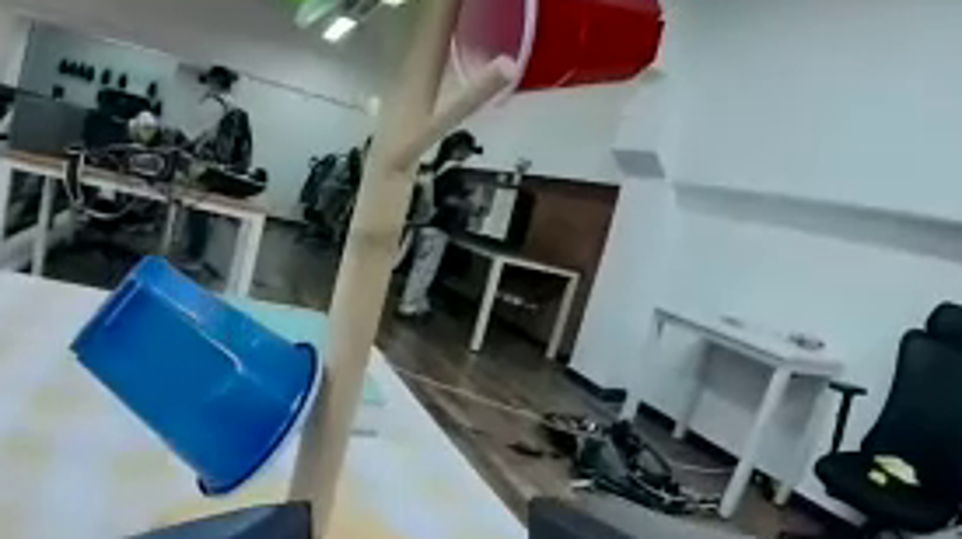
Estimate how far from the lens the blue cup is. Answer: 6.9 in
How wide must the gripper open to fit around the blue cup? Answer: 2.1 in
